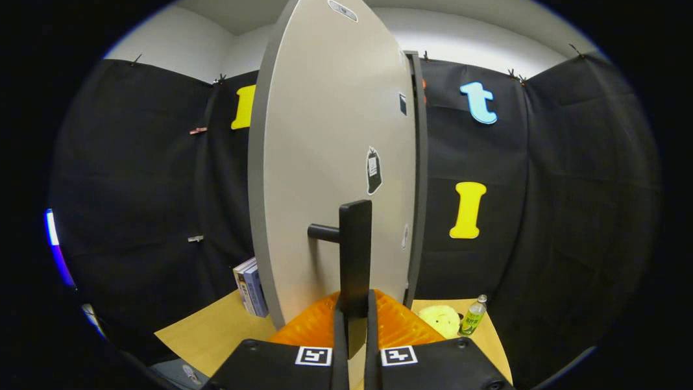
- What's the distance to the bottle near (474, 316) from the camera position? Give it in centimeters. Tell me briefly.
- The distance between the lens and the bottle near (474, 316) is 49.0 centimeters.
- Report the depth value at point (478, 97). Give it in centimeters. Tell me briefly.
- Point (478, 97) appears at a camera distance of 81.8 centimeters.
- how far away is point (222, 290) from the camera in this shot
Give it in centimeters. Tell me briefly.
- The range from the camera to point (222, 290) is 106.0 centimeters.
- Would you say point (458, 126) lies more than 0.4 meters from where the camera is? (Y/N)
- Y
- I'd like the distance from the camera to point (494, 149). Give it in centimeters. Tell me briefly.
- From the viewpoint of this photo, point (494, 149) is 84.1 centimeters away.
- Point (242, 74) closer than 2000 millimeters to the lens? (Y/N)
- Y
